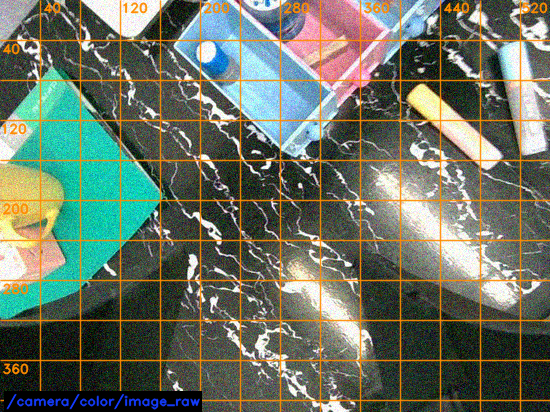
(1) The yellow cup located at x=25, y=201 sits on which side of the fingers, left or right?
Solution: Left.
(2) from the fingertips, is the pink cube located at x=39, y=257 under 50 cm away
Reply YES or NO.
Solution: YES.
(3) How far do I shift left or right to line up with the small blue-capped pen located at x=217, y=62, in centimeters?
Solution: 6.3 cm to the left.
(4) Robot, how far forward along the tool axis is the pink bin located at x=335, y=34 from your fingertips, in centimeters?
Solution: 32.5 cm.
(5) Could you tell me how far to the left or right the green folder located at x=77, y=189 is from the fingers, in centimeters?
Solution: 26.4 cm to the left.
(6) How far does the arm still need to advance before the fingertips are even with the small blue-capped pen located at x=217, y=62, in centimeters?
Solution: 26.9 cm.
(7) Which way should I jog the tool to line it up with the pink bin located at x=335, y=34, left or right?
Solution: Right.
